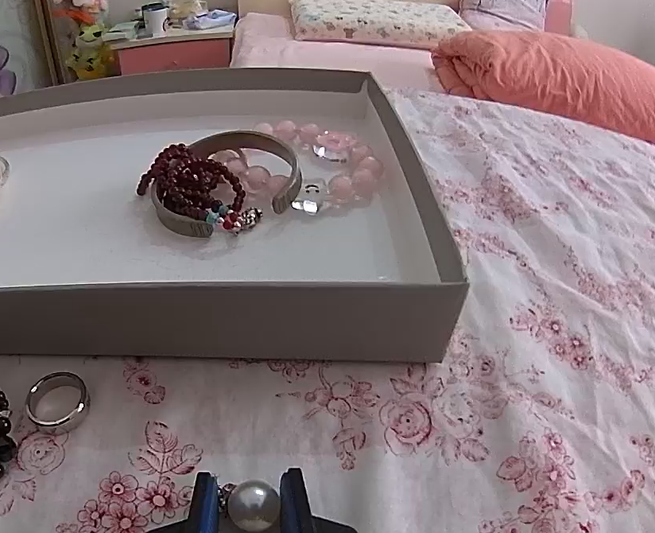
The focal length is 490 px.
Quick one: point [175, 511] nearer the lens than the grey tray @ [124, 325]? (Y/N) Y
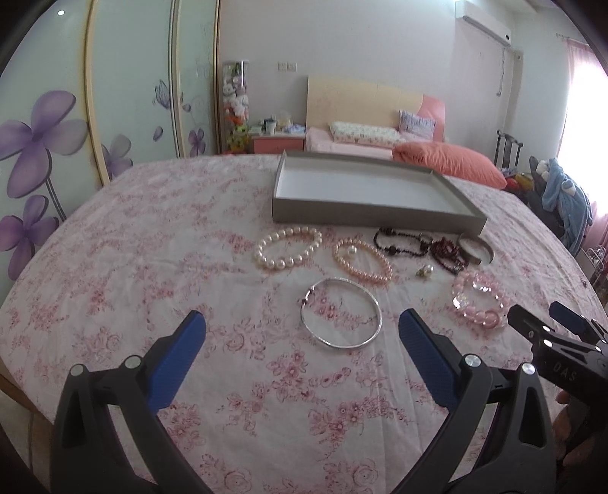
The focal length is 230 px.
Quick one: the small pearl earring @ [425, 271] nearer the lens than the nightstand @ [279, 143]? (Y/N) Y
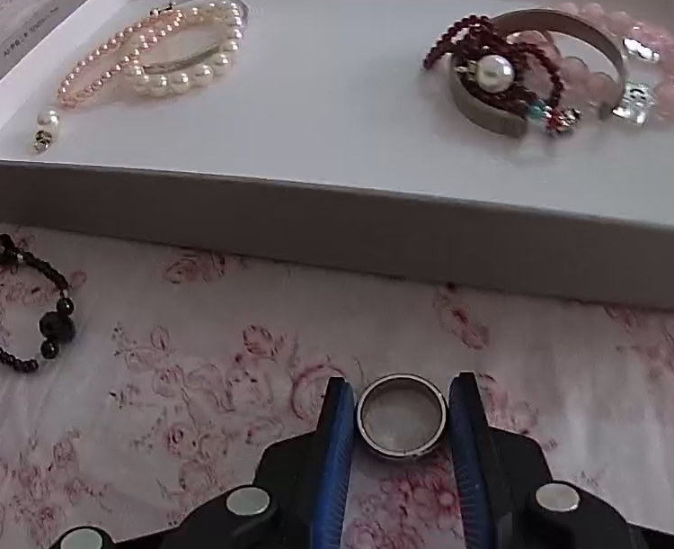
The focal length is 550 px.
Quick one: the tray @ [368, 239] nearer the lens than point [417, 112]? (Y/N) Y
